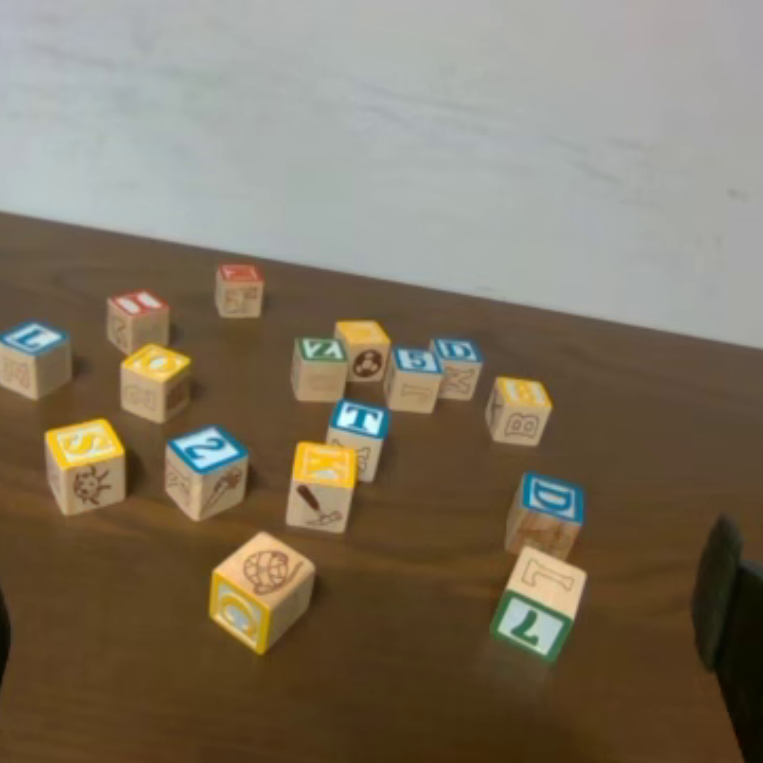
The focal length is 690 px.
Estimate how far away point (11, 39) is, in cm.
53.8
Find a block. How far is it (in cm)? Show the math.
Pixel: (265, 573)
Edges: (226, 630), (293, 549)
Apparent size = √((293 - 226)² + (630 - 549)²) = 105 px
Physical size ≈ 4.3 cm
Distance from the camera = focal length · physical size / apparent size = 690 · 4.3 / 105 = 28.3 cm
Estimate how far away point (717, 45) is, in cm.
51.0
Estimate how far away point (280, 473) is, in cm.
37.4
